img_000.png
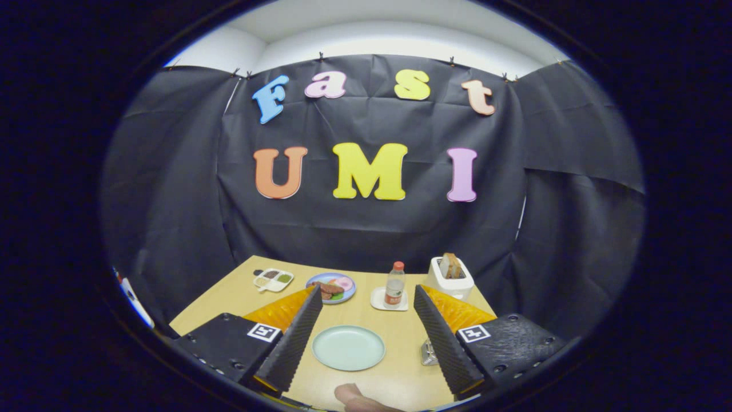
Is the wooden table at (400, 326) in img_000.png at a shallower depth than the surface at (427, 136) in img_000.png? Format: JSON {"result": true}
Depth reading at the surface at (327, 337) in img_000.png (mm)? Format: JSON {"result_mm": 397}
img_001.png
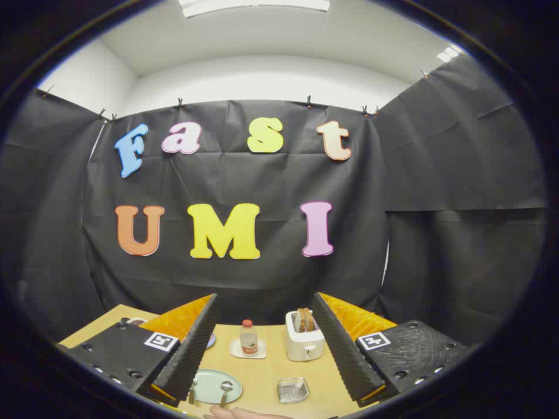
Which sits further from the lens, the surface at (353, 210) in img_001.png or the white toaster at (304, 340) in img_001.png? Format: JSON {"result": "surface at (353, 210) in img_001.png"}
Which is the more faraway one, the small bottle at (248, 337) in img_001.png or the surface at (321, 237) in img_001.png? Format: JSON {"result": "surface at (321, 237) in img_001.png"}
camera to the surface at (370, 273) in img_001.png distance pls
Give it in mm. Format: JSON {"result_mm": 846}
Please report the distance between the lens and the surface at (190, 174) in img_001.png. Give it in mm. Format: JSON {"result_mm": 796}
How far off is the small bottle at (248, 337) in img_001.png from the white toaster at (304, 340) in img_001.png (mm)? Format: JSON {"result_mm": 176}
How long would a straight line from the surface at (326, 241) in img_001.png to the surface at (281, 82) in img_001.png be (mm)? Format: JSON {"result_mm": 1079}
